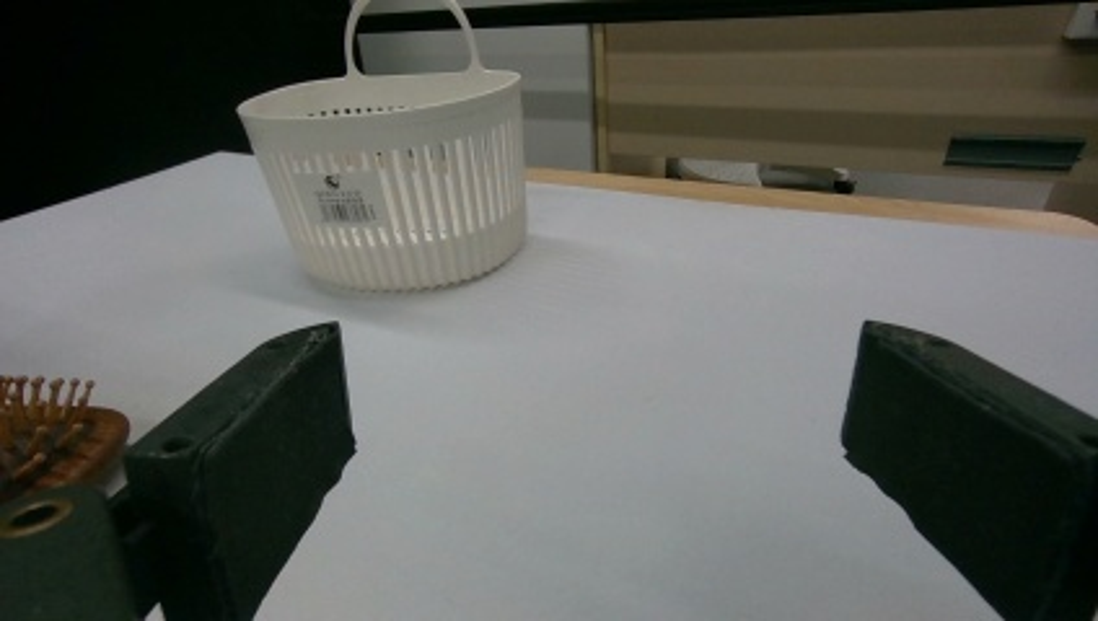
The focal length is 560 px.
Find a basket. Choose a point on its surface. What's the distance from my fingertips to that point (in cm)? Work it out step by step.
Where the fingertips would meet: at (591, 342), depth: about 11.2 cm
Basket: at (387, 148), depth: about 27.1 cm
Ahead = object depth - fingertip depth = 27.1 - 11.2 = 15.9 cm
Right of the fingertips: about -8.6 cm
Down from the fingertips: about -8.4 cm
Distance = sqrt(ahead^2 + right^2 + down^2) = sqrt(15.9^2 + (-8.6)^2 + (-8.4)^2) = 19.9 cm
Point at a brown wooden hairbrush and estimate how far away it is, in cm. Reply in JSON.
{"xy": [63, 435], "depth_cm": 20.4}
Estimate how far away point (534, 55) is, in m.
1.462
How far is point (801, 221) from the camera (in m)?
0.364
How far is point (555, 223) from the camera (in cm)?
39.1
